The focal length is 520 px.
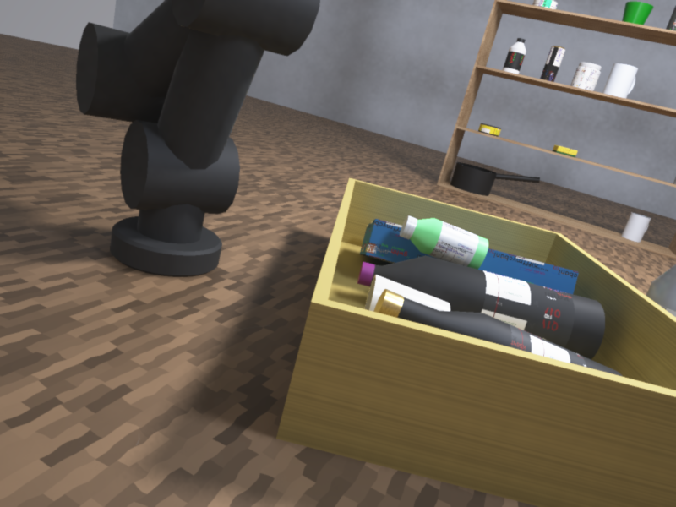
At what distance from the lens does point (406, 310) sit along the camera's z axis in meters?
0.460

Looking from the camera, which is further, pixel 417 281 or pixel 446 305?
pixel 417 281

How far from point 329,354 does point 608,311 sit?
493 mm

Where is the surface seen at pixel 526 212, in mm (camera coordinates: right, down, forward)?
(731, -159, 2003)

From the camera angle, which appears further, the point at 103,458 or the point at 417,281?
the point at 417,281

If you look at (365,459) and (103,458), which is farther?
(365,459)

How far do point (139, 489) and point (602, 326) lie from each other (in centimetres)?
56.0

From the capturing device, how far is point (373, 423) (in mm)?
397

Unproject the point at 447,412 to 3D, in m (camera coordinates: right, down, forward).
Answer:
(0.082, 0.120, 0.390)

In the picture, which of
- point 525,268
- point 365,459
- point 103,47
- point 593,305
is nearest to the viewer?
point 365,459

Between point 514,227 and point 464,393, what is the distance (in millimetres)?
618

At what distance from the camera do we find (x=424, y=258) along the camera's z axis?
0.674 metres

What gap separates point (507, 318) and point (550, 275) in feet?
0.479

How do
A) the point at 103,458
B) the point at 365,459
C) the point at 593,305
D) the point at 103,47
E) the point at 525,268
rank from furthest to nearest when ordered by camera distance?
1. the point at 525,268
2. the point at 593,305
3. the point at 103,47
4. the point at 365,459
5. the point at 103,458

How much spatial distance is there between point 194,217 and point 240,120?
203.2cm

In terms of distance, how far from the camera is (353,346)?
37.9 centimetres

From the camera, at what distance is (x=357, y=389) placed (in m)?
0.389

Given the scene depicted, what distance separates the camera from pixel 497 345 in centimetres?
38.1

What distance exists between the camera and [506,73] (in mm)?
1948

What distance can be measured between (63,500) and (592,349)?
1.943 ft

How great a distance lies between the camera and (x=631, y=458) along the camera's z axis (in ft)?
1.281

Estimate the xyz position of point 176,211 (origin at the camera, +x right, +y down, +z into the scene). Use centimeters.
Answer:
(-19.9, -5.2, 63.8)

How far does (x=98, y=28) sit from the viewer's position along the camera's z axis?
59.0 centimetres
